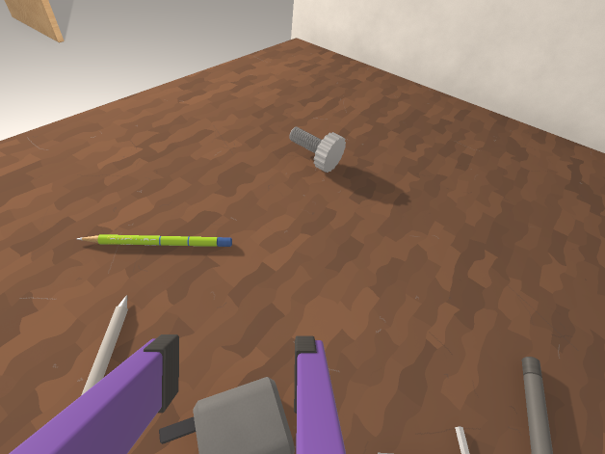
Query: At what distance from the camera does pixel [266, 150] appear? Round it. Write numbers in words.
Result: thirty-six centimetres
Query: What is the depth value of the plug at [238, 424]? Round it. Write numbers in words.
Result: sixteen centimetres
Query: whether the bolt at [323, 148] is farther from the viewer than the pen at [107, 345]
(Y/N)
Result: Y
